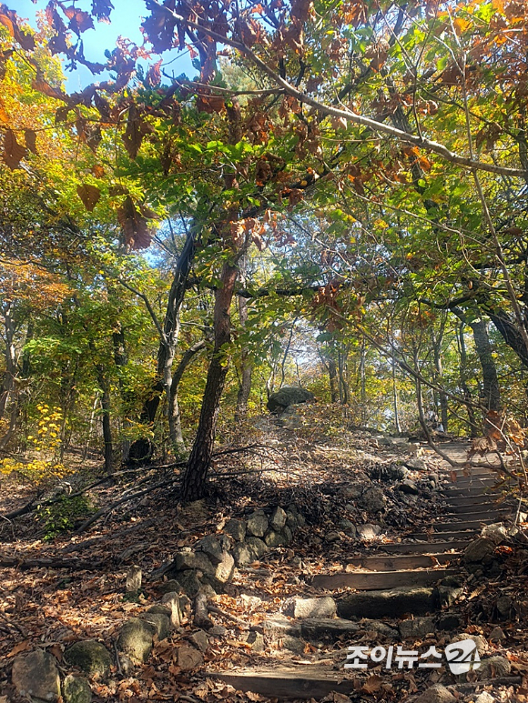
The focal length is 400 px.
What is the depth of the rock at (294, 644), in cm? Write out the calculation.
Edge pixels: (280, 645), (305, 645)
True size ≈ 22.3 cm
Apparent size = 305 - 280 = 25 px
Depth = focal length · true size / apparent size = 400 · 22.3 / 25 = 356.8 cm
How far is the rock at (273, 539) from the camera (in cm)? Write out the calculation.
Edge pixels: (263, 538), (285, 538)
True size ≈ 29.9 cm
Apparent size = 285 - 263 = 22 px
Depth = focal length · true size / apparent size = 400 · 29.9 / 22 = 543.6 cm
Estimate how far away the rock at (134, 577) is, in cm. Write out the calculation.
Edge pixels: (134, 566), (134, 592)
True size ≈ 26.7 cm
Apparent size = 592 - 566 = 26 px
Depth = focal length · true size / apparent size = 400 · 26.7 / 26 = 410.8 cm
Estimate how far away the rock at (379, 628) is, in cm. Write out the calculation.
Edge pixels: (360, 621), (400, 636)
True size ≈ 36.4 cm
Apparent size = √((400 - 360)² + (636 - 621)²) = 43 px
Depth = focal length · true size / apparent size = 400 · 36.4 / 43 = 338.6 cm
